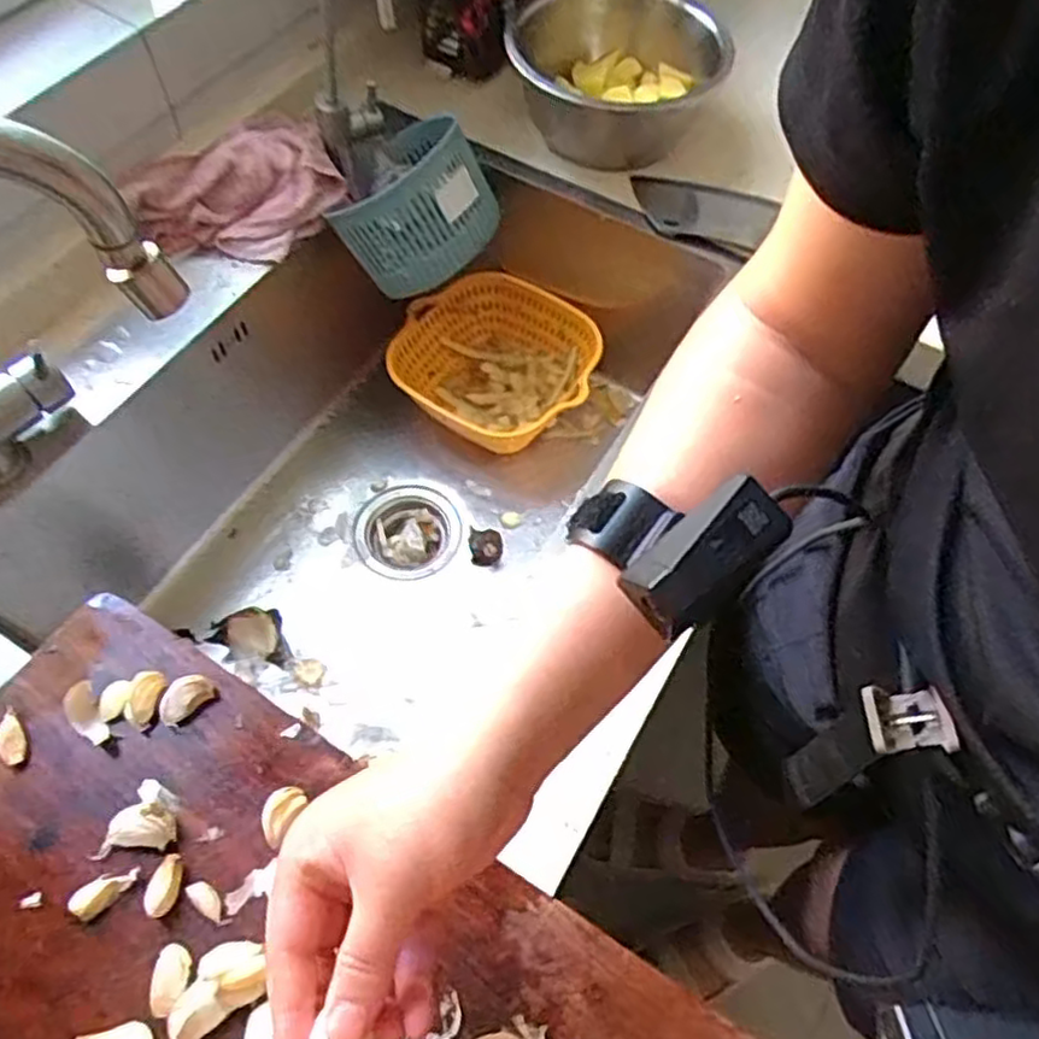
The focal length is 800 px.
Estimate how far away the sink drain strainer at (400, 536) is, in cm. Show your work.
Edge pixels: (351, 530), (463, 530)
Real size ≈ 11.9 cm
Size in the image = 463 - 351 = 112 px
Depth = focal length · real size / size in the image = 800 · 11.9 / 112 = 85.0 cm
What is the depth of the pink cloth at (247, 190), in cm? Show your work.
Edge pixels: (145, 236), (331, 159)
Real size ≈ 17.5 cm
Size in the image = √((331 - 145)² + (236 - 159)²) = 201 px
Depth = focal length · real size / size in the image = 800 · 17.5 / 201 = 69.7 cm
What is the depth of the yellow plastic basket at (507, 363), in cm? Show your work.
Edge pixels: (409, 306), (585, 401)
Real size ≈ 21.8 cm
Size in the image = √((585 - 409)² + (401 - 306)²) = 200 px
Depth = focal length · real size / size in the image = 800 · 21.8 / 200 = 87.2 cm
